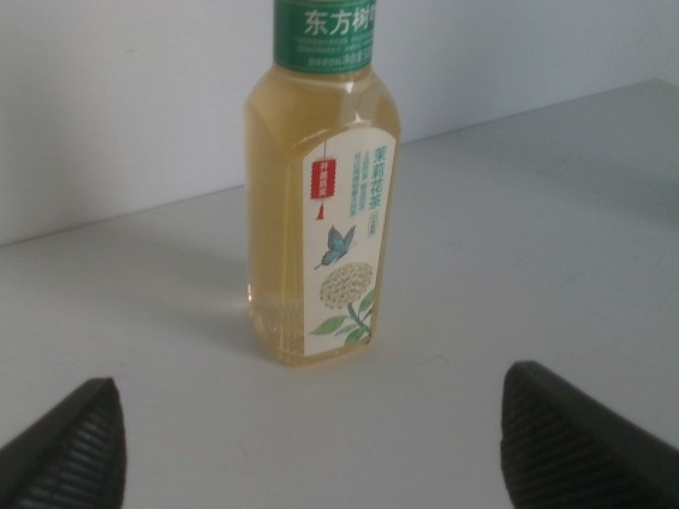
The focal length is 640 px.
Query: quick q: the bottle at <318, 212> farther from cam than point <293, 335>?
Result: Nope.
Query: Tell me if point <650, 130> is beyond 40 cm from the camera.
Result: Yep.
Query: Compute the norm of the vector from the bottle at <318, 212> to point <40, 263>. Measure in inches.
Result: roughly 8.8 in
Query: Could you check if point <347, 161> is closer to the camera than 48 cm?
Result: Yep.
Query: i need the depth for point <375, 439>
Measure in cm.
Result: Its depth is about 30.2 cm.
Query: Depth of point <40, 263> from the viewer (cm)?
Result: The depth is 40.3 cm.
